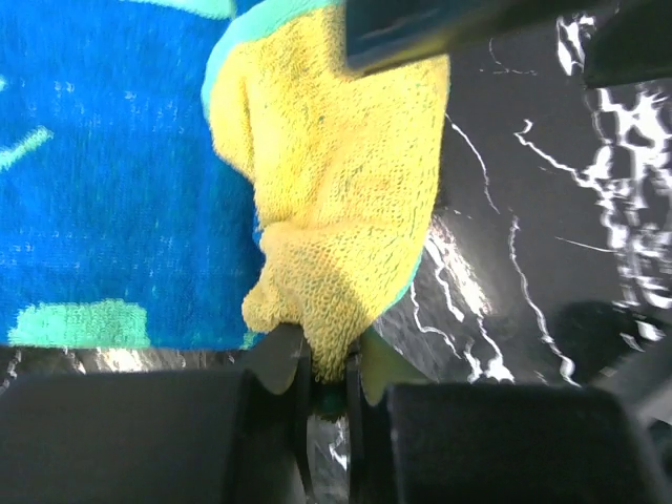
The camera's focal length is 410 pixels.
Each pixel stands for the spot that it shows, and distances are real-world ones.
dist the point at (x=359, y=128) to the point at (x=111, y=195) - 3.7in
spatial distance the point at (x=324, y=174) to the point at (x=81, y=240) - 3.6in
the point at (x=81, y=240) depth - 5.6in
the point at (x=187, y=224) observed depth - 5.9in
